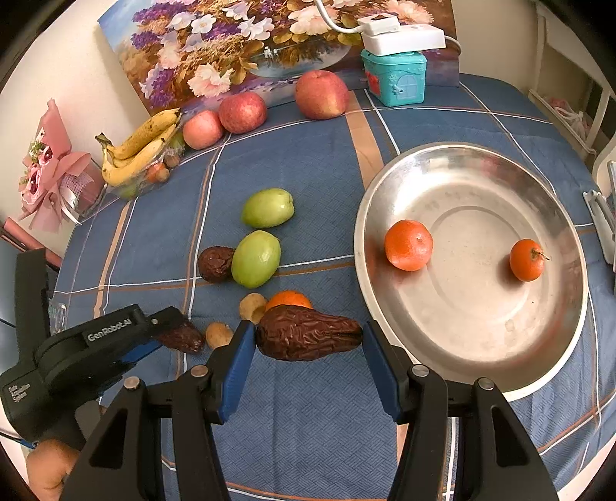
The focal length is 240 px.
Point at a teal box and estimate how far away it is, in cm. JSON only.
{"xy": [396, 77], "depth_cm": 22.3}
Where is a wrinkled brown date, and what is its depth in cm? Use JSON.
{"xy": [289, 333], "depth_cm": 10.5}
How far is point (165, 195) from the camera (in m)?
0.317
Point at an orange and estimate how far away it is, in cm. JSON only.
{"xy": [409, 242], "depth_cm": 15.7}
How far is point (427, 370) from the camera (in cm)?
7.1
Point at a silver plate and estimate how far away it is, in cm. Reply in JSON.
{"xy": [465, 319], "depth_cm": 15.1}
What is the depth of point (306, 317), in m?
0.110
